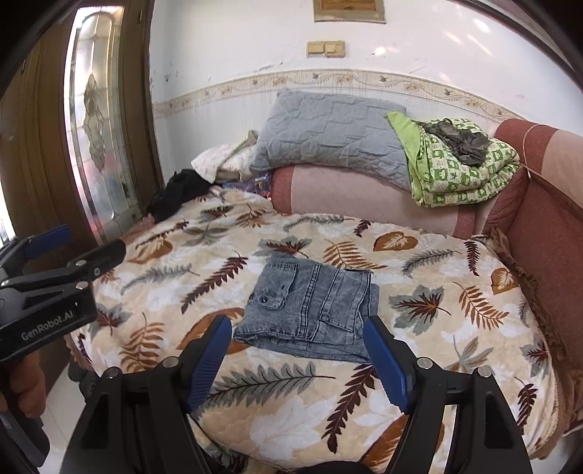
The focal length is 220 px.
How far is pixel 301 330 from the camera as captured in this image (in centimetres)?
33.5

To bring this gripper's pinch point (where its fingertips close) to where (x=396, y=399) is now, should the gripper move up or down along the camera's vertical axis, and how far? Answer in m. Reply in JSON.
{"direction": "down", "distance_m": 0.019}

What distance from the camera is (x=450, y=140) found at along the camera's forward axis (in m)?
0.565

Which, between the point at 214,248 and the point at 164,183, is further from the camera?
the point at 164,183

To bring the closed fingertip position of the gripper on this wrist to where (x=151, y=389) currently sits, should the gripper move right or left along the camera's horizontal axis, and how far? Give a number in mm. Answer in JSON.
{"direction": "left", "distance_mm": 55}

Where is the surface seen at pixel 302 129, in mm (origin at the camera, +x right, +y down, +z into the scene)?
(27, -462, 717)

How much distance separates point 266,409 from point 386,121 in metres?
0.899

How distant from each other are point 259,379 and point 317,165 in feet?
2.325

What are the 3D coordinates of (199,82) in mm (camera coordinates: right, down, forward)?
(-541, -984, 889)

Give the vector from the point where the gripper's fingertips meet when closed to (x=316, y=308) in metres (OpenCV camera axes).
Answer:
(0.037, 0.055, 0.260)

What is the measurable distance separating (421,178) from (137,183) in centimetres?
144.4

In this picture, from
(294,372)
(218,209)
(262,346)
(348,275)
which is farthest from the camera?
(218,209)

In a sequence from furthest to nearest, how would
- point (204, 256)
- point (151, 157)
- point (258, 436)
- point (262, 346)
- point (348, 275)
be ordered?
point (151, 157) → point (204, 256) → point (348, 275) → point (262, 346) → point (258, 436)

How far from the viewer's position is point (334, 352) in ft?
1.107

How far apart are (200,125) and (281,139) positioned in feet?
2.233

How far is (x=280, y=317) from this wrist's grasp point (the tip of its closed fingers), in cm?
24.0

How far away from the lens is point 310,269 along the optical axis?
458 millimetres

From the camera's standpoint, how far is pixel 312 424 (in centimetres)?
25.3

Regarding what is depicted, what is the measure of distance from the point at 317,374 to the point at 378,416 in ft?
0.396

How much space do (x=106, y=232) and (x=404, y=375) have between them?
4.543 feet

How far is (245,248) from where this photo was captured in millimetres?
623

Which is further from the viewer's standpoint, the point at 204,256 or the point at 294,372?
the point at 204,256

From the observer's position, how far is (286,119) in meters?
0.748

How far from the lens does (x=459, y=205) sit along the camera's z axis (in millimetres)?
633

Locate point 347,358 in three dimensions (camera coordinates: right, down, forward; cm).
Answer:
(8.6, 16.8, 33.5)

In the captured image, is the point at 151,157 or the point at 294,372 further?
the point at 151,157

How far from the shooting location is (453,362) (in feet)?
0.982
